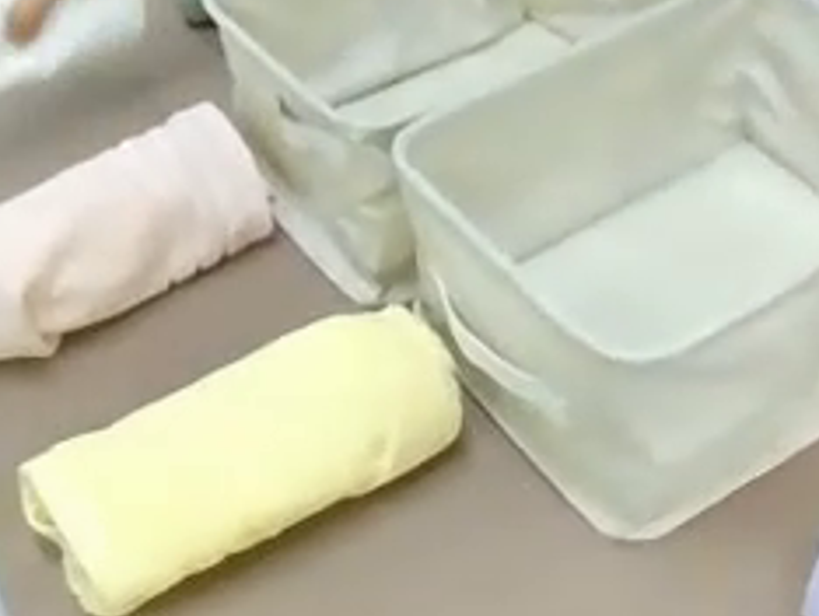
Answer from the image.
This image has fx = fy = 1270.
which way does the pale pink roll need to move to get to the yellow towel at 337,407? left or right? Right.
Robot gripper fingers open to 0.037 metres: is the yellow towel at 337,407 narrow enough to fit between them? No.
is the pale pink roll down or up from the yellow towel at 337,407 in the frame Up.
